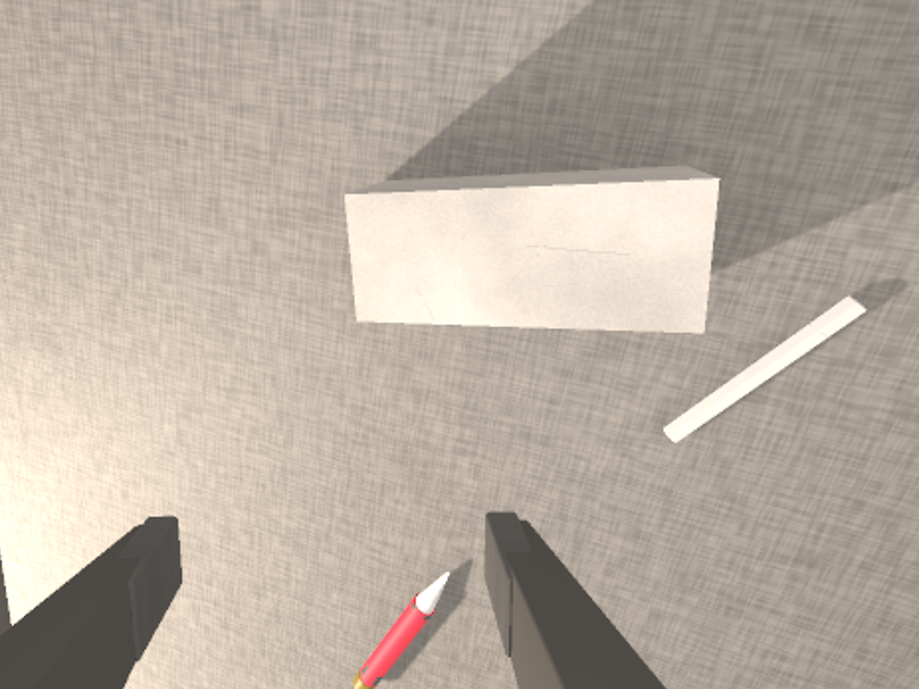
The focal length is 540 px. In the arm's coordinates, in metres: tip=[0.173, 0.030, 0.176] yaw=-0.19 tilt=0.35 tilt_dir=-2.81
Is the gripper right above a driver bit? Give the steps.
Driver bit: pixel (765, 367)
Spot straight below the gripper: (445, 335)
Gap right in the image: about 0.106 m
Gap up in the image: about 0.003 m
Image right, in the arm's axes = (cos(yaw), sin(yaw)) = (cos(-0.19), sin(-0.19)) = (0.982, -0.189)
Image up, in the arm's axes = (-sin(yaw), cos(yaw)) = (0.189, 0.982)
Move = gap right * image right + gap up * image up = 0.106 * (0.982, -0.189) + 0.003 * (0.189, 0.982) = (0.105, -0.017) m
Goal = tip + move = (0.173, 0.030) + (0.105, -0.017) = (0.278, 0.013) m
Distance to move = sqrt(0.105^2 + (-0.017)^2) = 0.106 m
Lined up (within 0.02 m)? 0.106 >= 0.02, so no
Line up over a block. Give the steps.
Block: pixel (537, 250)
Spot straight below the gripper: (445, 335)
Gap right in the image: about 0.033 m
Gap up in the image: about 0.045 m
Image right, in the arm's axes = (cos(yaw), sin(yaw)) = (cos(-0.19), sin(-0.19)) = (0.982, -0.189)
Image up, in the arm's axes = (-sin(yaw), cos(yaw)) = (0.189, 0.982)
Move = gap right * image right + gap up * image up = 0.033 * (0.982, -0.189) + 0.045 * (0.189, 0.982) = (0.041, 0.038) m
Goal = tip + move = (0.173, 0.030) + (0.041, 0.038) = (0.214, 0.068) m
Distance to move = sqrt(0.041^2 + 0.038^2) = 0.056 m
Lined up already (within 0.02 m)? 0.056 >= 0.02, so no
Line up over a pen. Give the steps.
Pen: pixel (399, 638)
Spot straight below the gripper: (445, 335)
Gap right in the image: about -0.016 m
Gap up in the image: about -0.150 m
Image right, in the arm's axes = (cos(yaw), sin(yaw)) = (cos(-0.19), sin(-0.19)) = (0.982, -0.189)
Image up, in the arm's axes = (-sin(yaw), cos(yaw)) = (0.189, 0.982)
Move = gap right * image right + gap up * image up = -0.016 * (0.982, -0.189) + (-0.150) * (0.189, 0.982) = (-0.044, -0.144) m
Goal = tip + move = (0.173, 0.030) + (-0.044, -0.144) = (0.129, -0.114) m
Distance to move = sqrt((-0.044)^2 + (-0.144)^2) = 0.151 m
Lined up already (within 0.02 m)? 0.151 >= 0.02, so no
